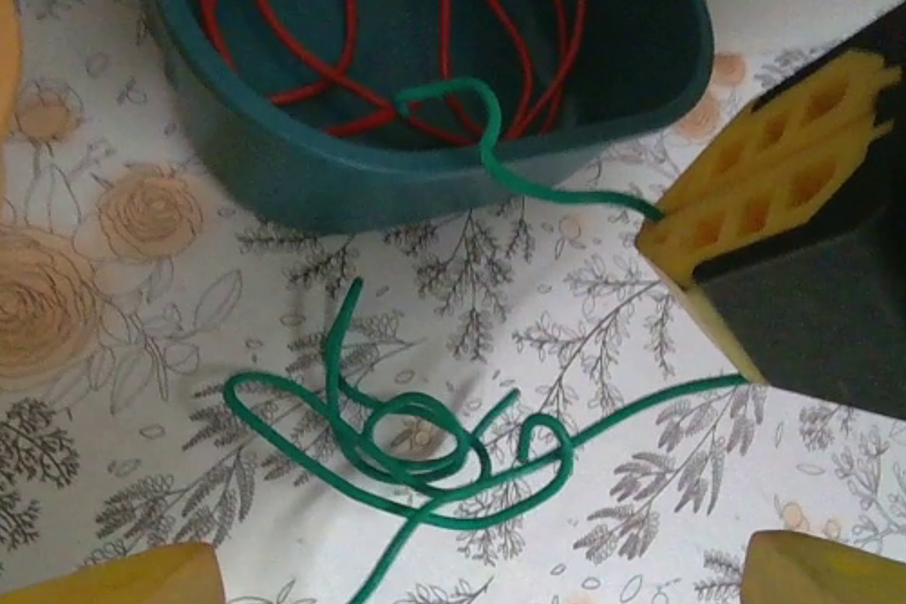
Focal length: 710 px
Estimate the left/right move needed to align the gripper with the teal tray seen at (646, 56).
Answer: 5.6 cm to the right
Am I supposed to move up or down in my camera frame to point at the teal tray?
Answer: up
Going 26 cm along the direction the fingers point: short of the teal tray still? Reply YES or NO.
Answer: NO
